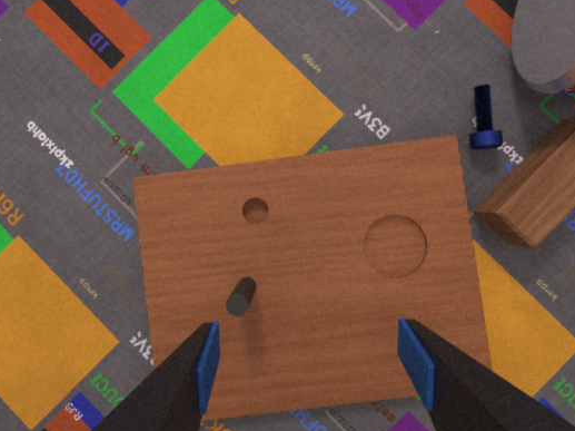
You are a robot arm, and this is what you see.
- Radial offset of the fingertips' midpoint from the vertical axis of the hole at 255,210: 4.9 cm
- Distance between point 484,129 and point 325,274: 11.1 cm
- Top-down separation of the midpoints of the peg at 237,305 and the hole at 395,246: 8.0 cm
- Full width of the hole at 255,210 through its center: 1.4 cm
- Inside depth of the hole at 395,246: 0.3 cm
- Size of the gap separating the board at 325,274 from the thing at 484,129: 0.7 cm
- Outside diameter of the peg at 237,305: 1.0 cm
